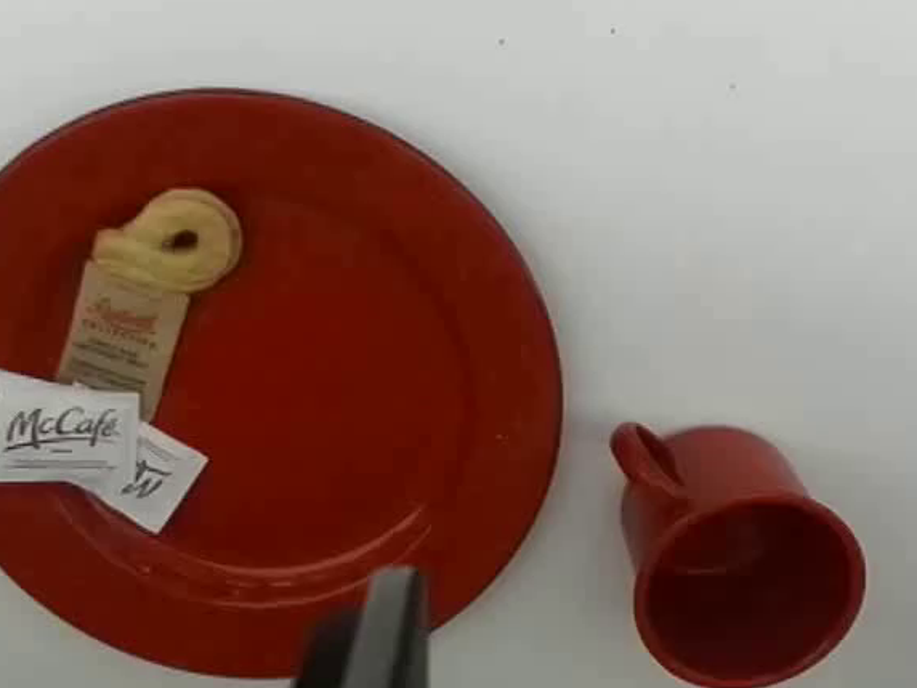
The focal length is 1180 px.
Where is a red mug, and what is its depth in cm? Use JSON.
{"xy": [743, 560], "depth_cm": 54.6}
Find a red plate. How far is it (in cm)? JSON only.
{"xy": [337, 390], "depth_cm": 49.6}
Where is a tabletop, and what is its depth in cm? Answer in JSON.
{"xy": [874, 167], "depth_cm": 47.1}
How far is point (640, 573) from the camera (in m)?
0.459
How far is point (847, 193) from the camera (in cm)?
47.5
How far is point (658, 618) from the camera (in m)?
0.506
